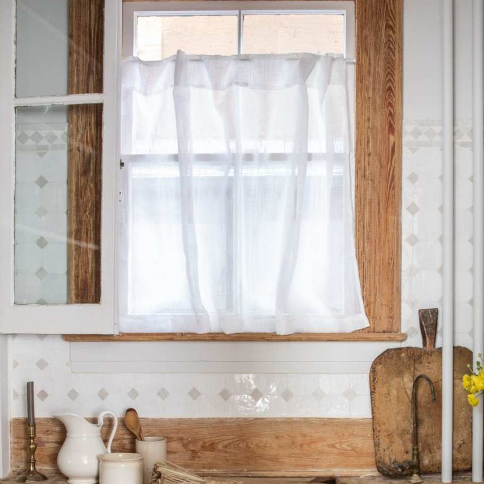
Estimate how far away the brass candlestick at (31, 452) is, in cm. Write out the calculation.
Opposite edges: (28, 423), (40, 481)
Real span across the view ~ 18.9 cm
Span in the image = sqrt((40 - 28)**2 + (481 - 423)**2) = 59 px
Focal length ~ 890 px
Distance = focal length * real span / span in the image = 890 * 18.9 / 59 = 285.1 cm
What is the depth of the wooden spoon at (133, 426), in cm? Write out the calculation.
Opposite edges: (130, 407), (137, 440)
Real span across the view ~ 10.8 cm
Span in the image = sqrt((137 - 130)**2 + (440 - 407)**2) = 34 px
Distance = focal length * real span / span in the image = 890 * 10.8 / 34 = 282.7 cm
